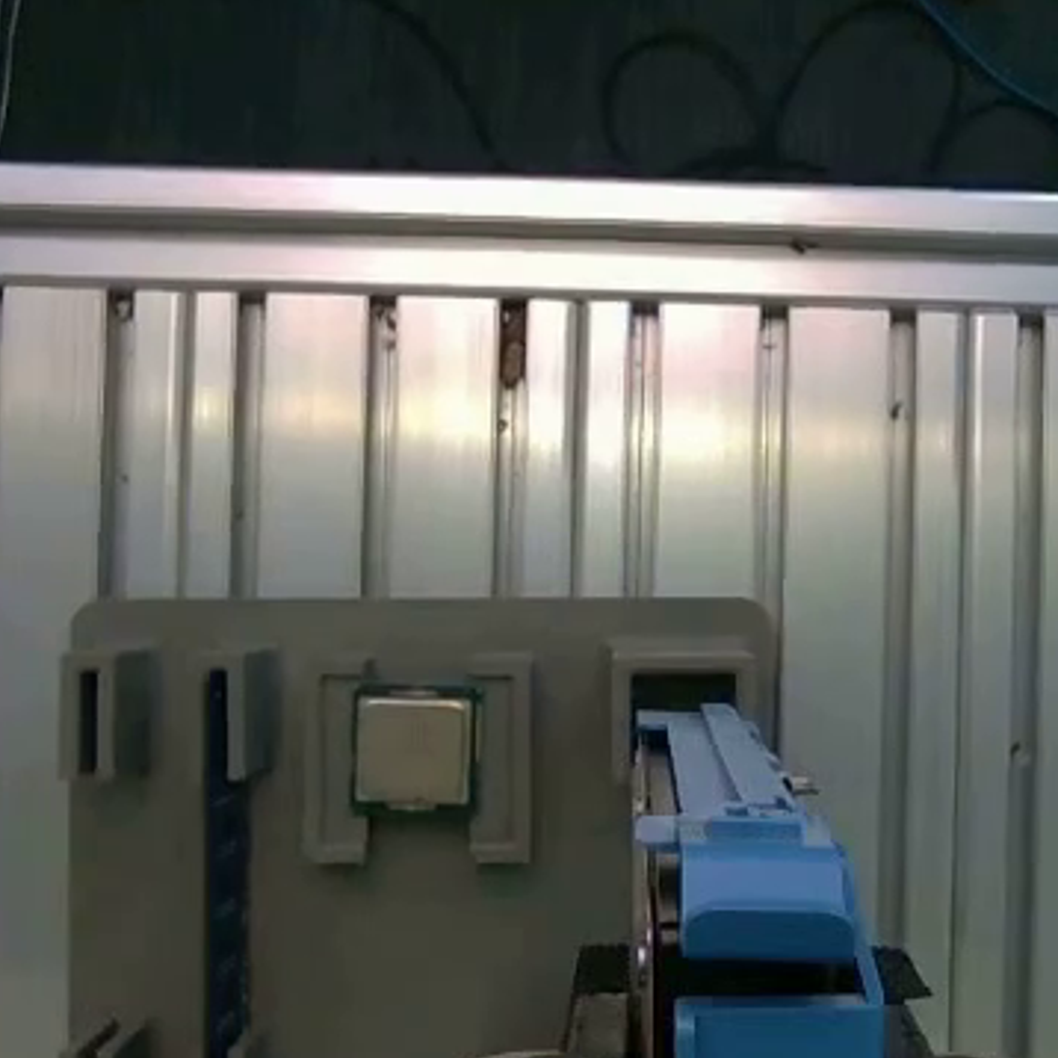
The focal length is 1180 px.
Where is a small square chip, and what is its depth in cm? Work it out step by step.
Pixel: (415, 749)
Edge pixels: (413, 693), (413, 811)
Size in the image = 811 − 693 = 118 px
True size ≈ 3.4 cm
Depth = focal length × true size ÷ size in the image = 1180 × 3.4 ÷ 118 = 34.0 cm
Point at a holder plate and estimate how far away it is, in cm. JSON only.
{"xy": [137, 1009], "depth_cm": 34.4}
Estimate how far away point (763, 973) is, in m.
0.12
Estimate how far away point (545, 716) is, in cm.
34.7
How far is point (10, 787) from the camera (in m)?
0.35
